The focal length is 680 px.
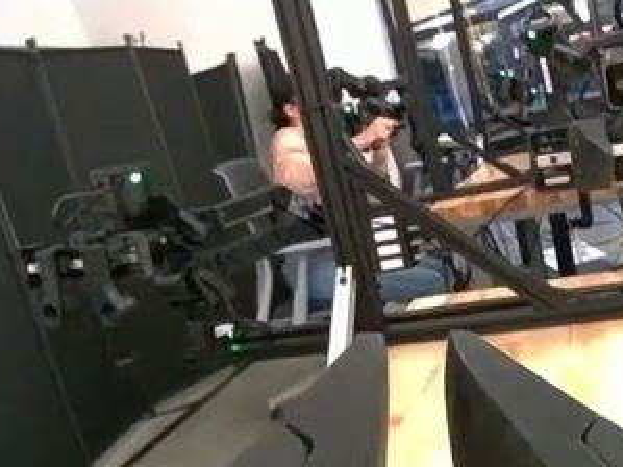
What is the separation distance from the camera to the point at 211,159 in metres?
3.843

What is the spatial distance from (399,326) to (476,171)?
1.382m

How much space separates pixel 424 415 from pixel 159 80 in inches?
127.62

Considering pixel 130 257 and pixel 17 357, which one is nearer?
pixel 130 257

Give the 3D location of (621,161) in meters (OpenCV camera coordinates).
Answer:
(0.256, -0.059, 0.541)

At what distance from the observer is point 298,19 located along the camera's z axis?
760mm

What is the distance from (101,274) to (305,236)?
1.121ft

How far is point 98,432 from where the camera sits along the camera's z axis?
2889mm

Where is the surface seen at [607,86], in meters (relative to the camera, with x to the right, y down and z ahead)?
(0.251, -0.124, 0.557)

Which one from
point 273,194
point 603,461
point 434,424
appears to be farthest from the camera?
point 273,194

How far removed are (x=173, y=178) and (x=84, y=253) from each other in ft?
9.095

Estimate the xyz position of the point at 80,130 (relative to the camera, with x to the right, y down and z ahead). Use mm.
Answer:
(-996, -447, 3046)

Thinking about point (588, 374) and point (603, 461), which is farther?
point (588, 374)

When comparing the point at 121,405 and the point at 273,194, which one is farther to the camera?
the point at 121,405

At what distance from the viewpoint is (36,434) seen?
2609 mm

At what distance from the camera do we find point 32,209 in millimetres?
2744

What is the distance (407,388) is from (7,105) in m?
2.502

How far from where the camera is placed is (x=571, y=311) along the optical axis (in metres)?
0.728

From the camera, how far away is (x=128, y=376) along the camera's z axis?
310.0 cm

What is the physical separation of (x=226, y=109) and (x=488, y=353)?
387.4cm

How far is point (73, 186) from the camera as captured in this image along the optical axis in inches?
115.94

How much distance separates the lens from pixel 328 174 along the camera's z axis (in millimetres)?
790

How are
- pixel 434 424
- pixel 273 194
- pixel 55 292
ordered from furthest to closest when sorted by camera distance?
pixel 273 194 > pixel 55 292 > pixel 434 424
